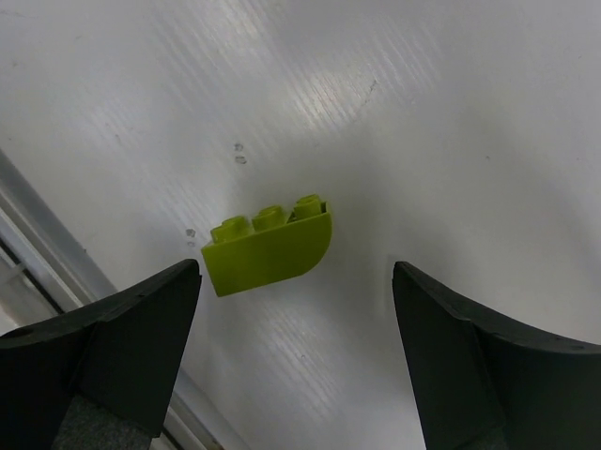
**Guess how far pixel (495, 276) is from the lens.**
0.158 m

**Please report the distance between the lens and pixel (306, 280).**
0.161 m

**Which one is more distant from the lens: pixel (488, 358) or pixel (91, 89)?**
Pixel (91, 89)

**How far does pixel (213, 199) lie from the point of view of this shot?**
0.156 m

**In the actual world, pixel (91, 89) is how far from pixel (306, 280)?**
0.119 m

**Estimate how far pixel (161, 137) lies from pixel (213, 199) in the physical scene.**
0.033 m

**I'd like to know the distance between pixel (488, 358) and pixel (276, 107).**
0.116 m

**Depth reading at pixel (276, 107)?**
0.147 m

